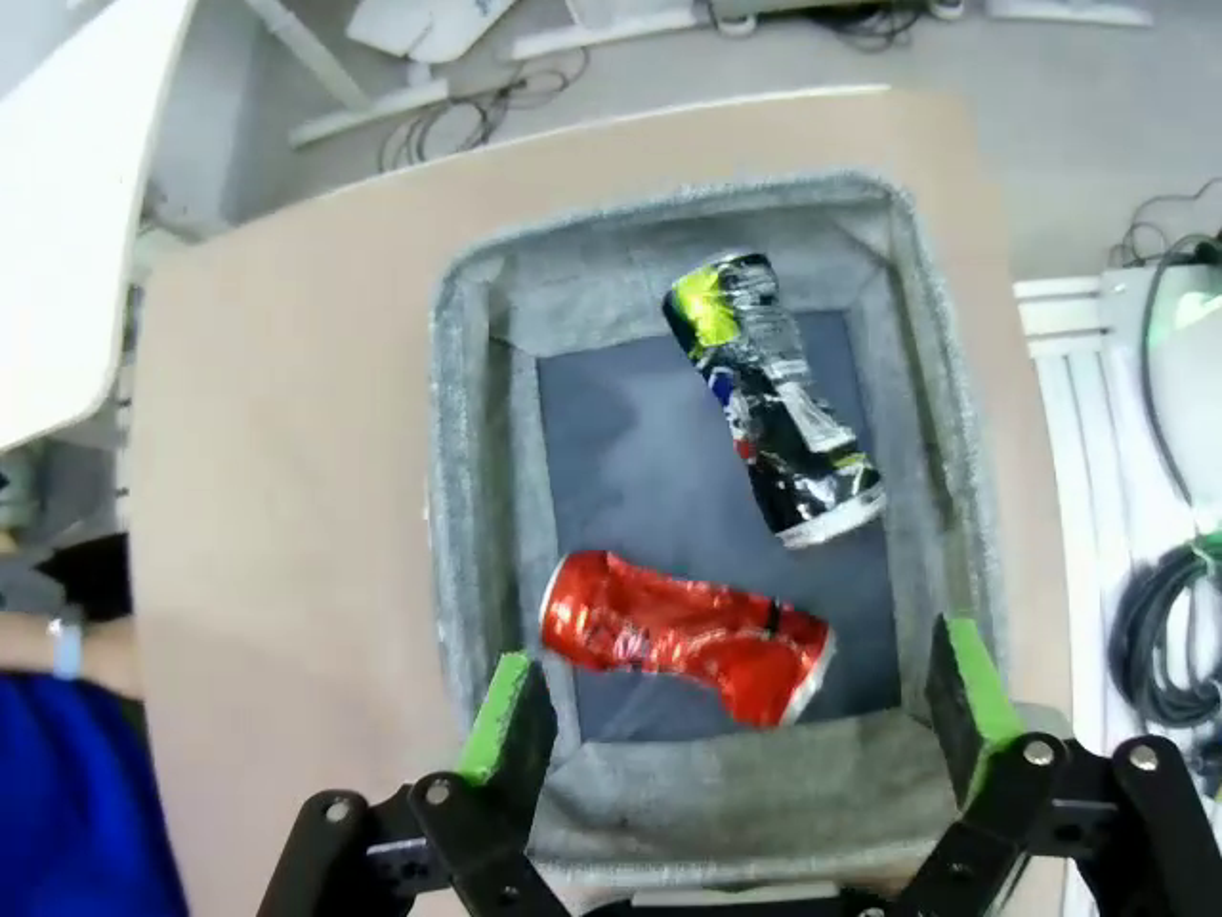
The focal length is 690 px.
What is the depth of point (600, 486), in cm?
34.6
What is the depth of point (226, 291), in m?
0.430
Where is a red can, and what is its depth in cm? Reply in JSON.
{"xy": [613, 612], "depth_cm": 29.0}
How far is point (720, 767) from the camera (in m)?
0.313
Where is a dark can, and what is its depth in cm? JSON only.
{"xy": [816, 488], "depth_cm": 27.9}
